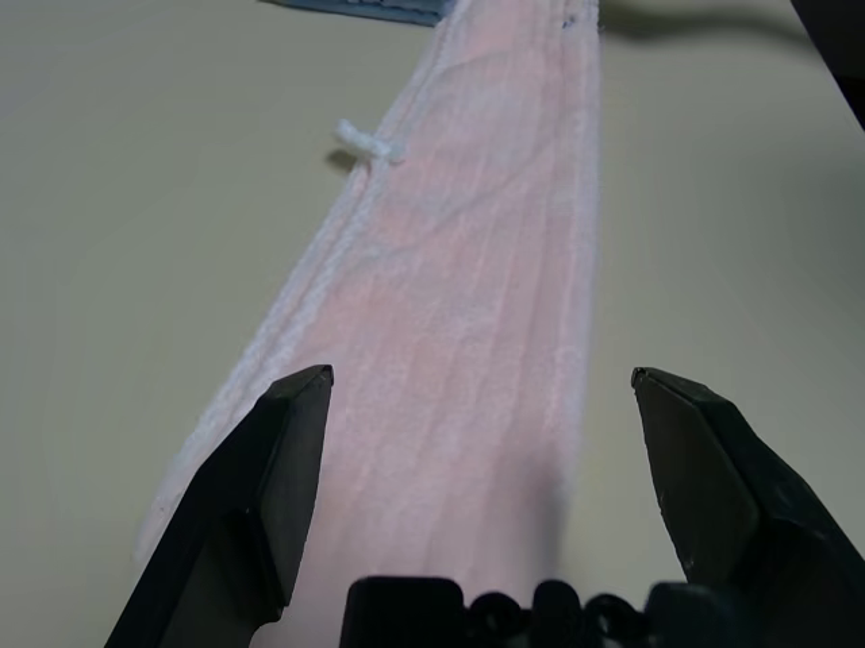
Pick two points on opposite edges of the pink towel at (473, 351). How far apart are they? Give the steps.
Actual size ≈ 14.0 cm
Edges: (308, 251), (578, 414)
Size in pixels = √((578 − 308)² + (414 − 251)²) = 315 px
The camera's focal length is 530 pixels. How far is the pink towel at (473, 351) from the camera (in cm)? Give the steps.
Depth = focal length × actual size ÷ size in pixels = 530 × 14.0 ÷ 315 = 23.6 cm
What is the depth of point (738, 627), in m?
0.06
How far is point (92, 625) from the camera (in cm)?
15.2
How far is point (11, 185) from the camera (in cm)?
28.6
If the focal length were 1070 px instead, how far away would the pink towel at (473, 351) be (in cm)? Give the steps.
Depth = focal length × actual size ÷ size in pixels = 1070 × 14.0 ÷ 315 = 47.6 cm
